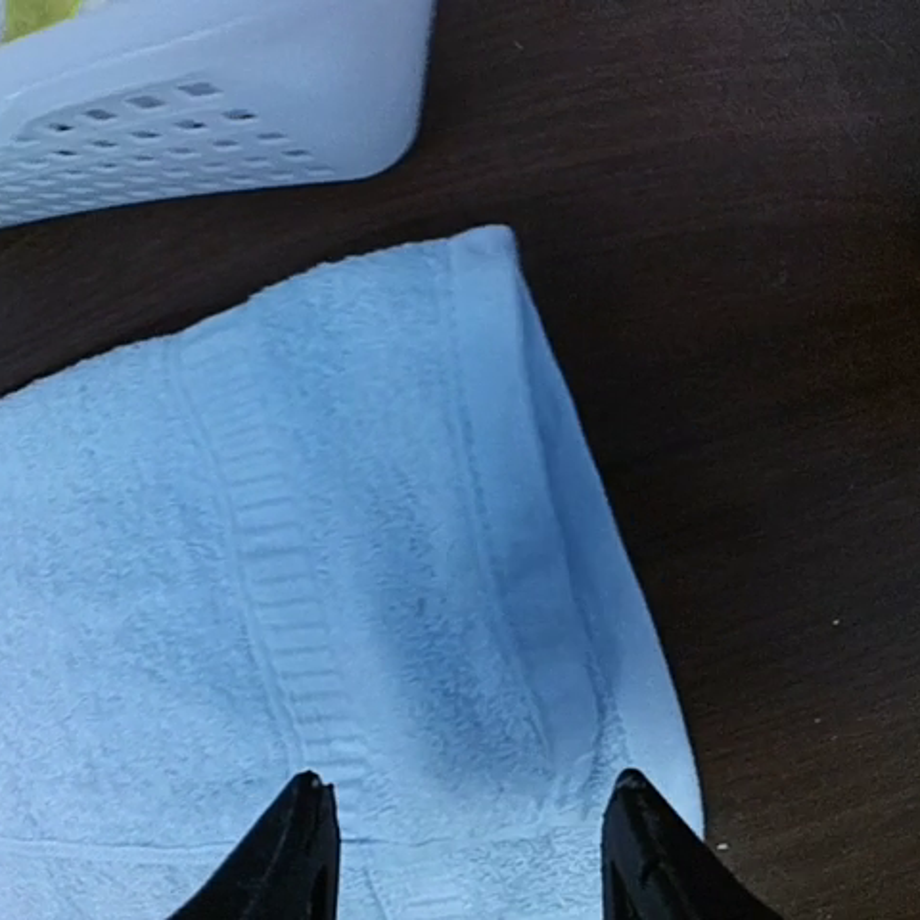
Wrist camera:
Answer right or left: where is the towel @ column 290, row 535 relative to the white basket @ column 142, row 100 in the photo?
Right.

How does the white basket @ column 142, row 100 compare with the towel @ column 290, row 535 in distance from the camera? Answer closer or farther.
Closer.

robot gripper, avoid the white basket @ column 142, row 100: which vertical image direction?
Down.

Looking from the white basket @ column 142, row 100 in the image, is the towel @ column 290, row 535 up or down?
Down.

